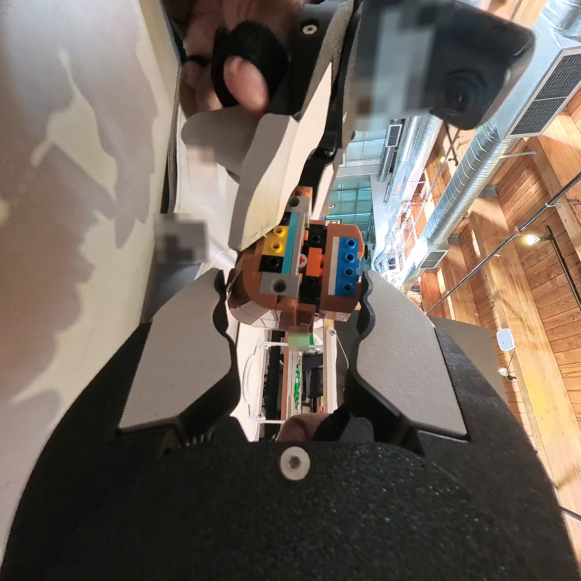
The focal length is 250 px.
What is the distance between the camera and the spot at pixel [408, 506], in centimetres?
It's about 4.5cm away.
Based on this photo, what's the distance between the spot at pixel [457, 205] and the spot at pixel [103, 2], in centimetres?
The distance is about 399.6cm.
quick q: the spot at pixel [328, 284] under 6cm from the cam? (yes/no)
No.
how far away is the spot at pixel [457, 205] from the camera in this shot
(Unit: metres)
The depth is 3.293m.
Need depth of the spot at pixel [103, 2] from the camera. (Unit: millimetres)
Roughly 183mm from the viewpoint.
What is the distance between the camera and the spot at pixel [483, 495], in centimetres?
Around 5.0cm.
